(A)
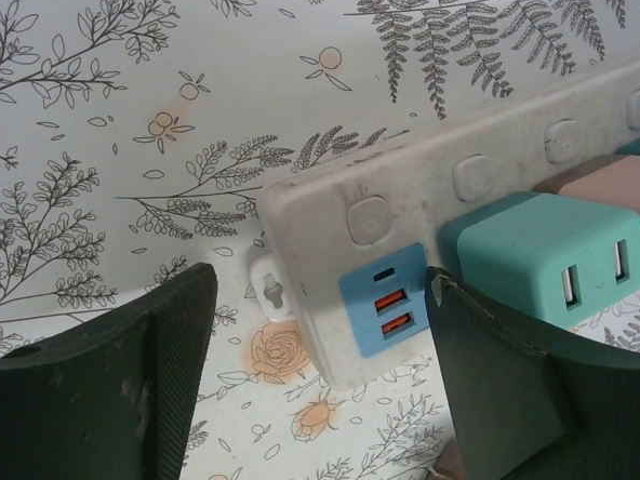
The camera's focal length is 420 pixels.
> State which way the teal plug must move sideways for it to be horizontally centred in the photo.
Left.
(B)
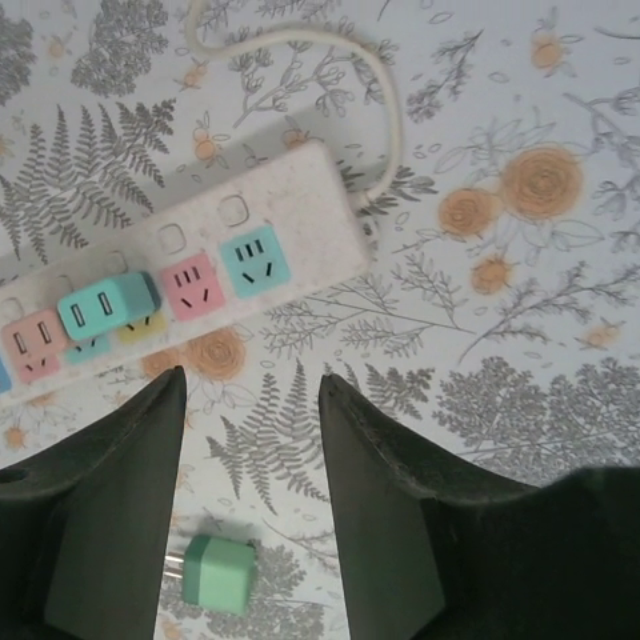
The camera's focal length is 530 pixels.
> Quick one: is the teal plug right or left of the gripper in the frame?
Left.
